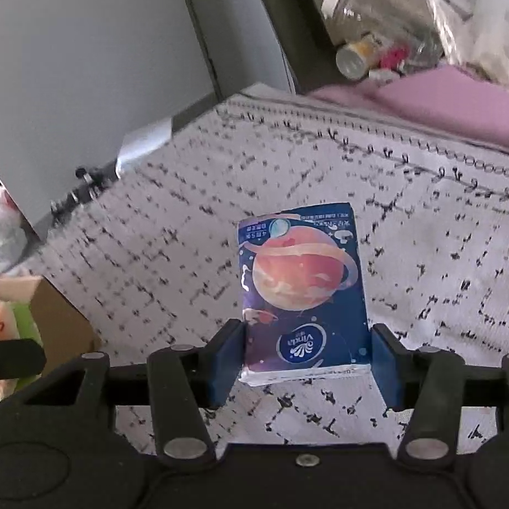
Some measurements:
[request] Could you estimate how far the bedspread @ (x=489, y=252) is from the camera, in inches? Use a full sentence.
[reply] The camera is separated from the bedspread @ (x=489, y=252) by 12.4 in.
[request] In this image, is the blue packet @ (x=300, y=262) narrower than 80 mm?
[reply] yes
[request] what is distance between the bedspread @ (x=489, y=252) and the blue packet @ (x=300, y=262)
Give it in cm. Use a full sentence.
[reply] The Euclidean distance from the bedspread @ (x=489, y=252) to the blue packet @ (x=300, y=262) measures 22.3 cm.
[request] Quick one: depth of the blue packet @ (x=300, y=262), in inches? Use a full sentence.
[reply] Seen from the camera, the blue packet @ (x=300, y=262) lies at a depth of 5.9 in.
